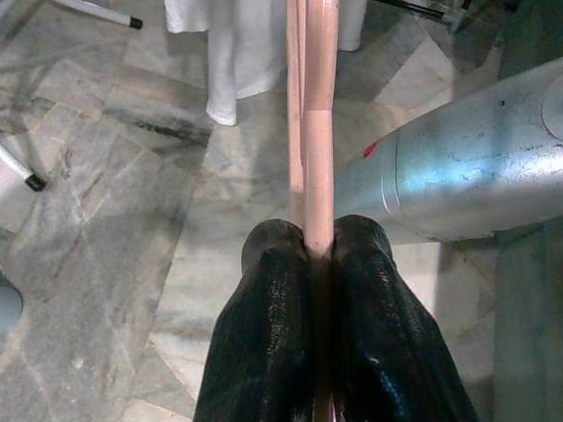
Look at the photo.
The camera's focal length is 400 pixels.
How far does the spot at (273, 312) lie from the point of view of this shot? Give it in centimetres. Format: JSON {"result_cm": 6.1}
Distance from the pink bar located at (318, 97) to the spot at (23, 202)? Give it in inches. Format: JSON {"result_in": 35.7}
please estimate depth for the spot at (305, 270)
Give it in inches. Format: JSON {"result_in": 2.8}
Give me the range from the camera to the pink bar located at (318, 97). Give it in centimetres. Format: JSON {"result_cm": 7.7}
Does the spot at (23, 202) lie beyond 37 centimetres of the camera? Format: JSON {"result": true}
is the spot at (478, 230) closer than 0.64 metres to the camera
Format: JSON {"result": true}
